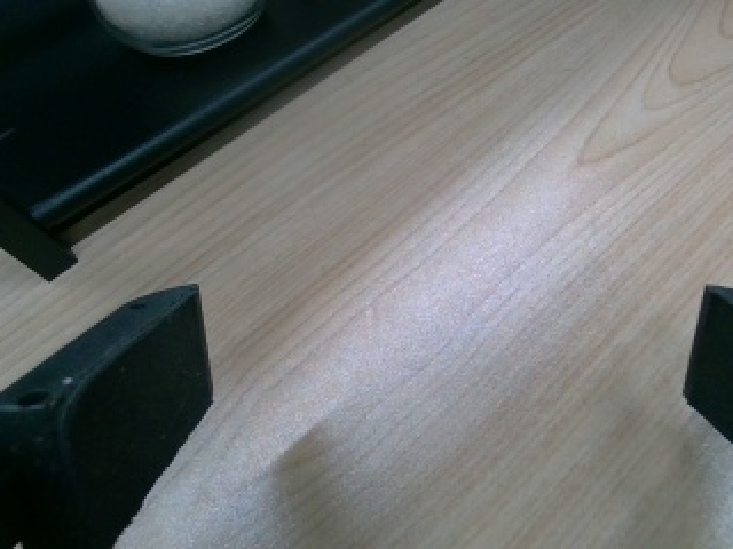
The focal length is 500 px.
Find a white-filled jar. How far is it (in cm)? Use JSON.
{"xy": [166, 28], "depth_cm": 17.0}
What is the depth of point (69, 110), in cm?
17.3
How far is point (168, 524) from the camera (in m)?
0.104
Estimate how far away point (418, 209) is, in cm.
14.1
